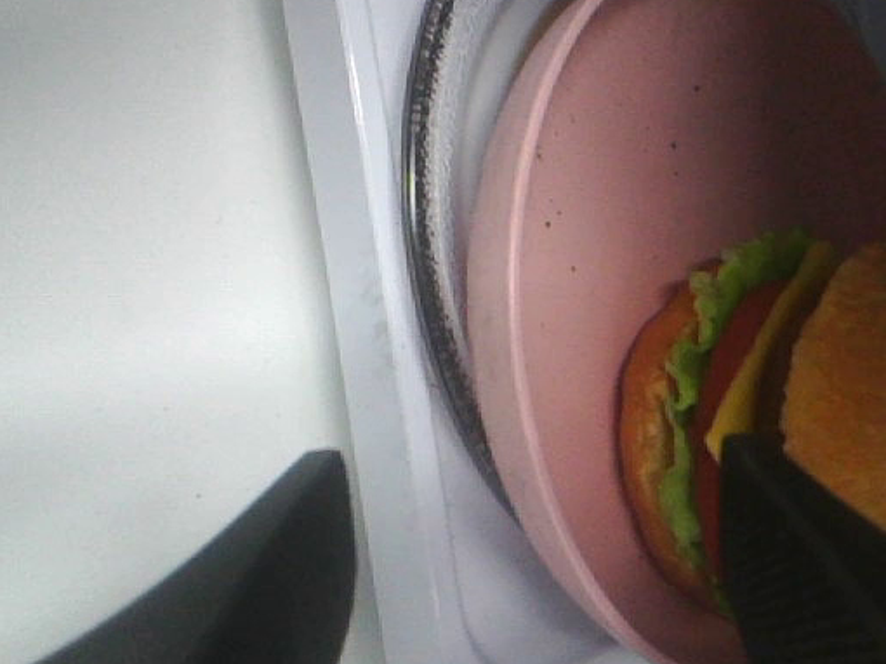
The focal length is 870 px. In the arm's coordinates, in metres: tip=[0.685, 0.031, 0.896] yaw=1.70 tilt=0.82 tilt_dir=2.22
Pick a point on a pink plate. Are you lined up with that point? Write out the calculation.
Pink plate: at (664, 204)
Spot straight below the gripper: (167, 440)
Error right in the image: about 0.137 m
Error up in the image: about 0.064 m
Image right, in the arm's axes = (cos(yaw), sin(yaw)) = (cos(1.70), sin(1.70)) = (-0.129, 0.992)
Image up, in the arm's axes = (-sin(yaw), cos(yaw)) = (-0.992, -0.129)
Move = error right * image right + error up * image up = 0.137 * (-0.129, 0.992) + 0.064 * (-0.992, -0.129) = (-0.081, 0.128) m
Target = tip + move = (0.685, 0.031) + (-0.081, 0.128) = (0.604, 0.159) m
Distance to move = sqrt((-0.081)^2 + 0.128^2) = 0.151 m
Lined up (within 0.02 m)? 0.151 >= 0.02, so no
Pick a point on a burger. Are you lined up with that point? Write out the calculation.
Burger: at (838, 431)
Spot straight below the gripper: (167, 440)
Error right in the image: about 0.108 m
Error up in the image: about 0.005 m
Image right, in the arm's axes = (cos(yaw), sin(yaw)) = (cos(1.70), sin(1.70)) = (-0.129, 0.992)
Image up, in the arm's axes = (-sin(yaw), cos(yaw)) = (-0.992, -0.129)
Move = error right * image right + error up * image up = 0.108 * (-0.129, 0.992) + 0.005 * (-0.992, -0.129) = (-0.019, 0.106) m
Target = tip + move = (0.685, 0.031) + (-0.019, 0.106) = (0.666, 0.137) m
Distance to move = sqrt((-0.019)^2 + 0.106^2) = 0.108 m
Lined up (within 0.02 m)? 0.108 >= 0.02, so no
